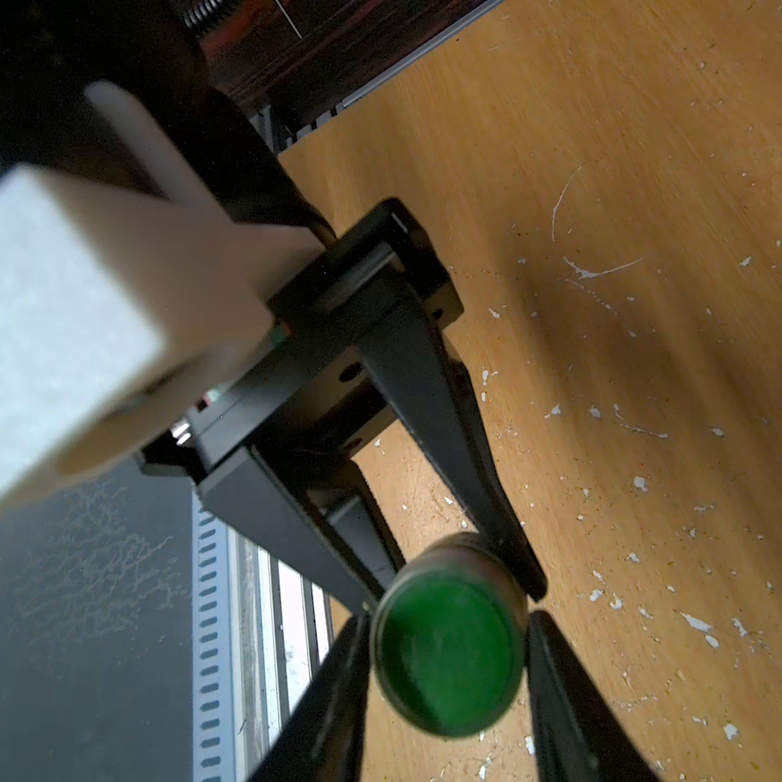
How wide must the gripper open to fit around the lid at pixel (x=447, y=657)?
2.9 centimeters
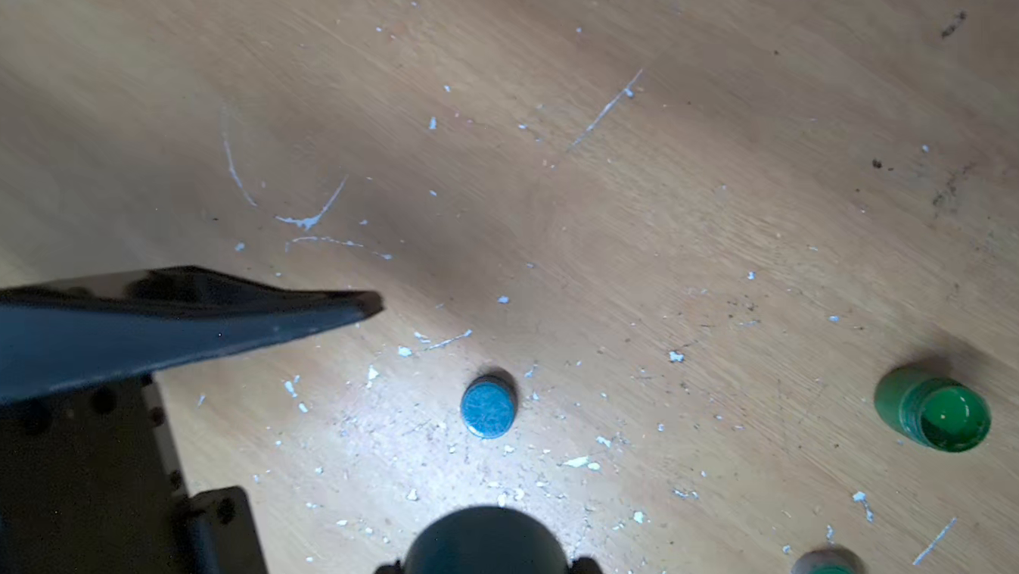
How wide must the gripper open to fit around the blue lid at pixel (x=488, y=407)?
3.3 centimeters
